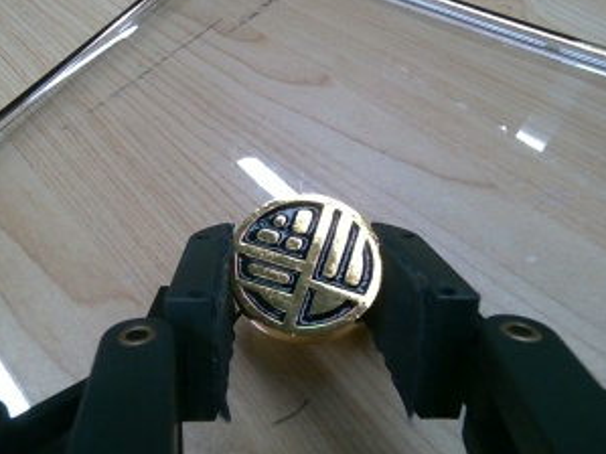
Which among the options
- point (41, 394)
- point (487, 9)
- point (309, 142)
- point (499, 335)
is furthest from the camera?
point (487, 9)

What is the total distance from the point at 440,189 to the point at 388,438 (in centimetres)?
7.0

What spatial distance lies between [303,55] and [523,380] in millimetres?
135

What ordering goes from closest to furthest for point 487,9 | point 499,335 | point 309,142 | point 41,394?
point 499,335 → point 41,394 → point 309,142 → point 487,9

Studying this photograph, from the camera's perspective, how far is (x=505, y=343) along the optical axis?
0.065 meters

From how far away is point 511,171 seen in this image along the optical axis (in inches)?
5.34

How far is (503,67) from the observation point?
0.156m

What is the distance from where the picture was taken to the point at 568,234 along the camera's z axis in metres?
0.126

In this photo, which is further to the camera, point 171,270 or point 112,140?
point 112,140

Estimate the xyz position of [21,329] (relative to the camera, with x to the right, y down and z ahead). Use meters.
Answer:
(-0.078, 0.029, 0.116)

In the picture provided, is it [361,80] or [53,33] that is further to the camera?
[53,33]

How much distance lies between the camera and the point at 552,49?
0.523 feet

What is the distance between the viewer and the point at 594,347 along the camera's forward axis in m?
0.111

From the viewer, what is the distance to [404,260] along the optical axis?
0.080m

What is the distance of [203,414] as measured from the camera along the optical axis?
0.236 feet

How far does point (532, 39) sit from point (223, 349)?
0.155m

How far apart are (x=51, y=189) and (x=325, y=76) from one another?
101 mm

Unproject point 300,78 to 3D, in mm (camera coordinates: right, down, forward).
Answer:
(-1, -53, 157)

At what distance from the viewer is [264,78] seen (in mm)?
157

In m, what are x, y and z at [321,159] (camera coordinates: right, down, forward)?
(0.005, -0.021, 0.140)

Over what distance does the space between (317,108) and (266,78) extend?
0.024 m

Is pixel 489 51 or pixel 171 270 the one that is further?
pixel 489 51
